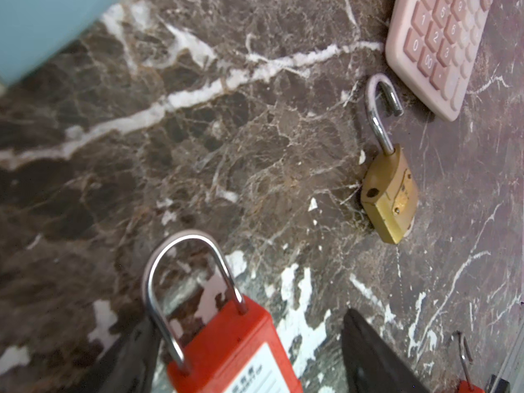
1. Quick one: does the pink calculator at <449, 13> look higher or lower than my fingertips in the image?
higher
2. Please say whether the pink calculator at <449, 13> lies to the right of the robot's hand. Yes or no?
yes
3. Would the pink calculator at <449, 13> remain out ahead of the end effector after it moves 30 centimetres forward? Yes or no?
no
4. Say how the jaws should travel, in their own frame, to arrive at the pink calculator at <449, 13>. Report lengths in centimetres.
right: 14.7 centimetres, up: 9.0 centimetres, forward: 15.9 centimetres
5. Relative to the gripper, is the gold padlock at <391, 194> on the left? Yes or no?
no
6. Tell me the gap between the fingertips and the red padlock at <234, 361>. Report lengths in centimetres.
1.4 centimetres
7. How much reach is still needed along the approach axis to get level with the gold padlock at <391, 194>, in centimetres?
7.9 centimetres
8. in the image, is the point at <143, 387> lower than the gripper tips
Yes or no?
yes
